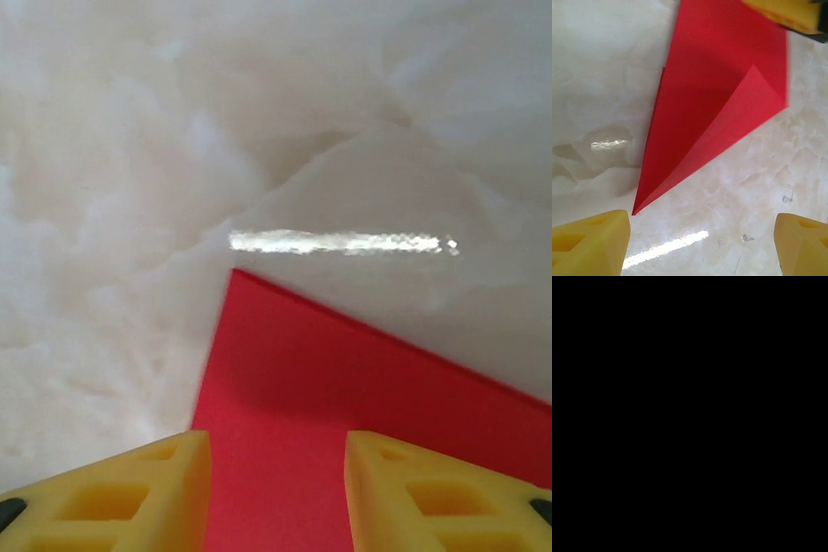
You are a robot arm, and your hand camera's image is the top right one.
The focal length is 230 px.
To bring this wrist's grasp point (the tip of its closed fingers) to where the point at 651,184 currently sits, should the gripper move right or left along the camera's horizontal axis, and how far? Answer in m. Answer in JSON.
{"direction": "left", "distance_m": 0.028}

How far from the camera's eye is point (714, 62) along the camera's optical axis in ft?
0.522

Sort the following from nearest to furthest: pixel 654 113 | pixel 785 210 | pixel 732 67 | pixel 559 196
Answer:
pixel 559 196, pixel 654 113, pixel 732 67, pixel 785 210

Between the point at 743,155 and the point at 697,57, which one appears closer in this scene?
the point at 697,57

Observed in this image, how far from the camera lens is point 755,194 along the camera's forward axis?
18.0 centimetres

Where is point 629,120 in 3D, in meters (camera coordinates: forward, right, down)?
(0.133, -0.035, -0.010)

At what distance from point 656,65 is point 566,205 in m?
0.093

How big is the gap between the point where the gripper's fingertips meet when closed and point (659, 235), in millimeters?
59

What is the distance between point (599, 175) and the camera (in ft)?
0.410

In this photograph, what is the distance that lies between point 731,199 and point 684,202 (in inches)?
1.58

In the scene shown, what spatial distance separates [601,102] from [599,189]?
4.7cm

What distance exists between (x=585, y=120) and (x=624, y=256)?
0.232ft

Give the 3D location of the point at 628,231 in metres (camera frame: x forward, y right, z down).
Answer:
(0.095, -0.025, 0.039)

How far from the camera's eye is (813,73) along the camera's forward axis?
22.0cm

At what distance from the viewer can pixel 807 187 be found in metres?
0.213

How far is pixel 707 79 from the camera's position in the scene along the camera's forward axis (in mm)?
156

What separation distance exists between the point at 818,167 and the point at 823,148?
0.022m

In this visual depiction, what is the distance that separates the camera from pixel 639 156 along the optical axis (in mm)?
136

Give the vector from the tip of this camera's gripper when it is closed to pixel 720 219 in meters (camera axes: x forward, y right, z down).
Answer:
(0.070, 0.017, 0.024)

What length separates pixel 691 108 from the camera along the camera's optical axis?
0.149 metres

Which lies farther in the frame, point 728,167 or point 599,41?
point 728,167

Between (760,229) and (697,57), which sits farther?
(760,229)

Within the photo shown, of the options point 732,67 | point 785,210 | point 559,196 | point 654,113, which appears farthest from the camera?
point 785,210

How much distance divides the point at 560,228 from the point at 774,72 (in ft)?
0.605

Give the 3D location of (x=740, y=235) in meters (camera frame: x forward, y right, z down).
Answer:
(0.171, 0.039, 0.076)

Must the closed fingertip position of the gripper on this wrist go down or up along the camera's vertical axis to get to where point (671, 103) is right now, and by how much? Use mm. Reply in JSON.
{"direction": "up", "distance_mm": 57}

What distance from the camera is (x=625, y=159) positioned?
0.132 meters
